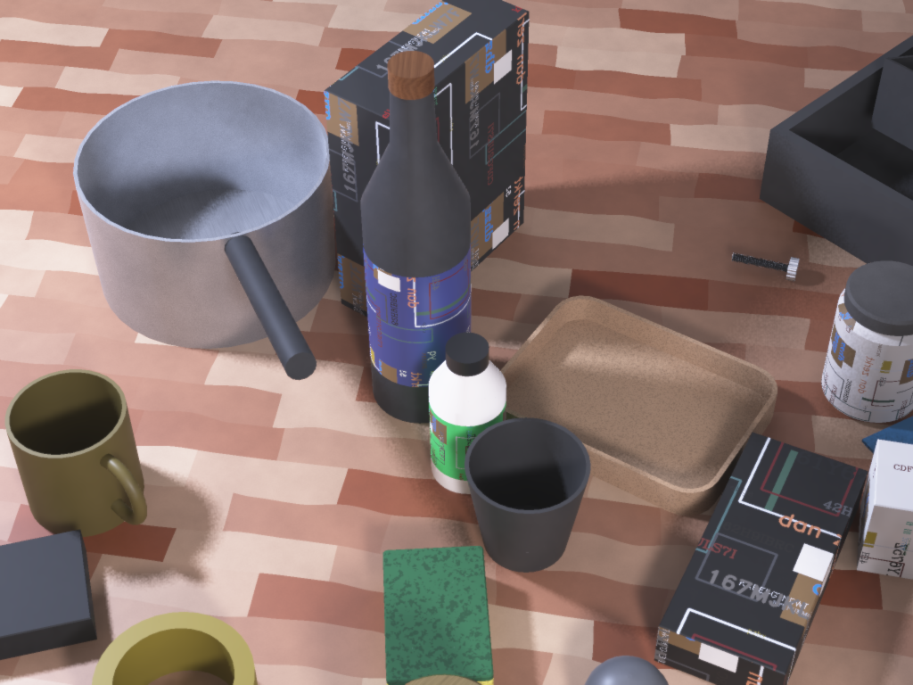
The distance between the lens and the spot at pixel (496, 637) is 1.10 m.
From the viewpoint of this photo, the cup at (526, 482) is 1.16 m away.
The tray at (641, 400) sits 1.25 m from the camera.
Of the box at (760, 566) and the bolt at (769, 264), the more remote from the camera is the bolt.
